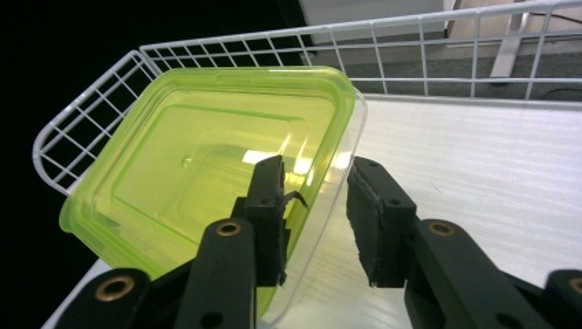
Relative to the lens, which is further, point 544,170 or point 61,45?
point 61,45

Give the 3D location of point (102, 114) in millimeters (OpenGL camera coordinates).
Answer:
(-631, 167, -995)

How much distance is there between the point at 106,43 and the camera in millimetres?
993

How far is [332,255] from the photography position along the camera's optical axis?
0.141 meters

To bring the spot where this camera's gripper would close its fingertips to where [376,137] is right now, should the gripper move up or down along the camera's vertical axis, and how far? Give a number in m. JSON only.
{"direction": "up", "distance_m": 0.022}

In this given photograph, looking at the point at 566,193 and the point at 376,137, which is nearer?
the point at 566,193

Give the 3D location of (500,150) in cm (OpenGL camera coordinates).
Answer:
(10.1, 0.7, -14.3)

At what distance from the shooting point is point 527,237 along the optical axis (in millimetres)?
117

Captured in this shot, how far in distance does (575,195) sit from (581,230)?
0.052 ft

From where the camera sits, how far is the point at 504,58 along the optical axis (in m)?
1.259

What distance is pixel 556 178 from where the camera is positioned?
126mm

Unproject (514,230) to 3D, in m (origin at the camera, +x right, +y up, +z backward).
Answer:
(0.091, -0.027, -0.120)

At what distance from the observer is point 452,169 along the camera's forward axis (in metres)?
0.146

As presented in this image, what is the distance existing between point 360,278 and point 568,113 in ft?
0.417

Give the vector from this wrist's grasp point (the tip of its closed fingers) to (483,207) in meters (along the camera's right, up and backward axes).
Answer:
(0.076, -0.013, -0.017)

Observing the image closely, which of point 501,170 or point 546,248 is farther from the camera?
point 501,170

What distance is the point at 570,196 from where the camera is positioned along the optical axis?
12.0 centimetres

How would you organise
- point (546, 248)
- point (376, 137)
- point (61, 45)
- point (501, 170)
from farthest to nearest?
point (61, 45)
point (376, 137)
point (501, 170)
point (546, 248)

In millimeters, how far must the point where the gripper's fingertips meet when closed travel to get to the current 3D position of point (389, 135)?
83

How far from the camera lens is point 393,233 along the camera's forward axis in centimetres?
7.3

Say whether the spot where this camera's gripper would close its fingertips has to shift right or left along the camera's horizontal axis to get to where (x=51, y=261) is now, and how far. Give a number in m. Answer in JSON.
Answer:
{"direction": "left", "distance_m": 0.794}

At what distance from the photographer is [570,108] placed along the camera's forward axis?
142 millimetres

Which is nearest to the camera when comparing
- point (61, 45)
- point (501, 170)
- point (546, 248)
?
point (546, 248)

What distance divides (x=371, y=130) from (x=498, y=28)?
169.2 centimetres

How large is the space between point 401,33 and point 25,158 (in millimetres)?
1641

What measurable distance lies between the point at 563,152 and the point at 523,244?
49 millimetres

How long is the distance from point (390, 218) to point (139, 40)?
4.057ft
